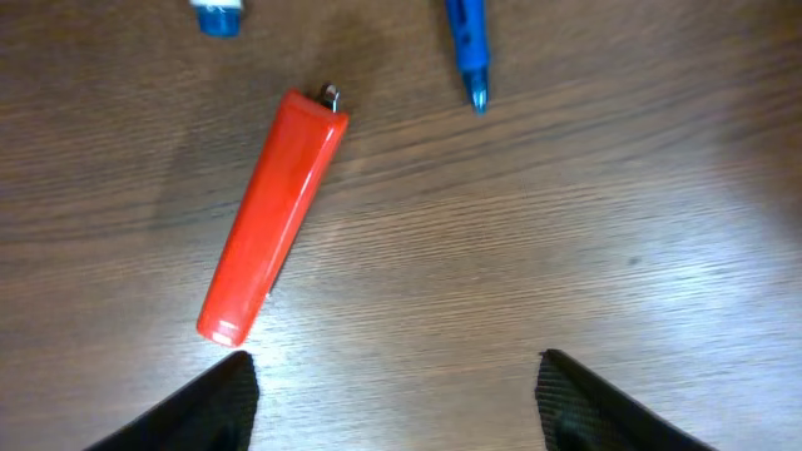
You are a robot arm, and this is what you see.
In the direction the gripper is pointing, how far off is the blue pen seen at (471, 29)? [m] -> about 0.080 m
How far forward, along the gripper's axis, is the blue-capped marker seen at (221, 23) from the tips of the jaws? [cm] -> about 8.3 cm
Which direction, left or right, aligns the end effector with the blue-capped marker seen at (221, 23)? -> left
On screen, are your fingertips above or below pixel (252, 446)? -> above
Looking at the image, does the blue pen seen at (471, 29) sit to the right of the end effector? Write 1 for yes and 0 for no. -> 1
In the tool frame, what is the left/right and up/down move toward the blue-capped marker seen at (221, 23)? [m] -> 0.061 m to the left, 0.074 m up
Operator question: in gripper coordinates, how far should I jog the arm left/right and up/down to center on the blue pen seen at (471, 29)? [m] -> 0.024 m to the right, 0.072 m up
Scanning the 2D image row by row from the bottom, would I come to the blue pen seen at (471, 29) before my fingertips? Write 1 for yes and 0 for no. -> 0
